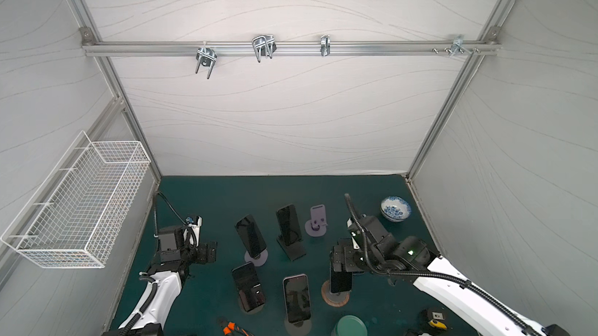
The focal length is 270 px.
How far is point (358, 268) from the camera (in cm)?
66.9
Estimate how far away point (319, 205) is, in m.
0.98
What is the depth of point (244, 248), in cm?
89.6
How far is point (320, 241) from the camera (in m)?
1.06
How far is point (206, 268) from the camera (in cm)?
79.9
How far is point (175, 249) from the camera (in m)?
0.67
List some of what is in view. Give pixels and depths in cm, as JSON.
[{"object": "orange black pliers", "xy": [229, 328], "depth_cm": 81.0}, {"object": "green lid jar", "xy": [349, 331], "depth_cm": 71.4}, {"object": "black square phone stand", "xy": [294, 248], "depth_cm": 99.3}, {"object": "lilac phone stand", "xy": [316, 226], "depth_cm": 100.7}, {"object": "dark stand", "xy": [253, 310], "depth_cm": 80.4}, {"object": "blue white porcelain bowl", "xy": [393, 209], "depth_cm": 111.0}]
